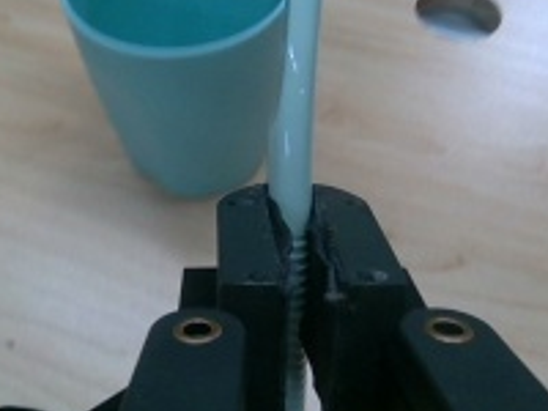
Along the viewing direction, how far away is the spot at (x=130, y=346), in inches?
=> 9.5
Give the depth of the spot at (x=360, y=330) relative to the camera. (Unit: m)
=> 0.076
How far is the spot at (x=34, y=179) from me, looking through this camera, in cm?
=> 28.6
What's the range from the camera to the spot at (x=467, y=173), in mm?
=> 292
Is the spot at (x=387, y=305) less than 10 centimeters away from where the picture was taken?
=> yes
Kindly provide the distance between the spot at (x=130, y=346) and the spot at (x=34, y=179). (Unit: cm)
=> 10.2
